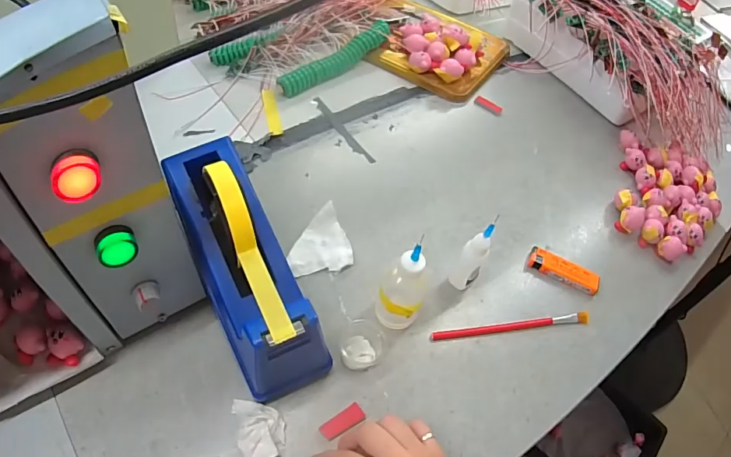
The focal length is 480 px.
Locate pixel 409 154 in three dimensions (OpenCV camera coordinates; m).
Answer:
(0.051, -0.085, 0.543)

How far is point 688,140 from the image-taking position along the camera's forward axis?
599mm

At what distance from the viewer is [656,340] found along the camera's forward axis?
1230 mm

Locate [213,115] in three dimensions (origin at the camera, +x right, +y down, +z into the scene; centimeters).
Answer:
(-18.3, -14.2, 55.9)

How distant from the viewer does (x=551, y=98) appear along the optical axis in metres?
0.655

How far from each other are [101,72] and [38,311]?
0.268 metres

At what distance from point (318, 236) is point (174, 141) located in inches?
8.57

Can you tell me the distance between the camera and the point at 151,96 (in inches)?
22.20

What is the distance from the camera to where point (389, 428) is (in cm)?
32.3

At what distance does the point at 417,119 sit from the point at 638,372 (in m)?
1.089

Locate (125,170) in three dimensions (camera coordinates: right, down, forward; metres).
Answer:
(-0.135, -0.036, 0.248)

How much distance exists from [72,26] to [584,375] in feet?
1.559

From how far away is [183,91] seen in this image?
57.5cm

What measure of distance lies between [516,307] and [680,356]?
117.9 cm

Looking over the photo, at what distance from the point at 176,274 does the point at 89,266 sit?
9.2cm

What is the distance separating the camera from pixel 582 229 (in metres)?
0.511

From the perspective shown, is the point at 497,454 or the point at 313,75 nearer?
the point at 497,454

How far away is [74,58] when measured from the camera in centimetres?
18.1

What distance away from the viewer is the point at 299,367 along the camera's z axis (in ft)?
1.139
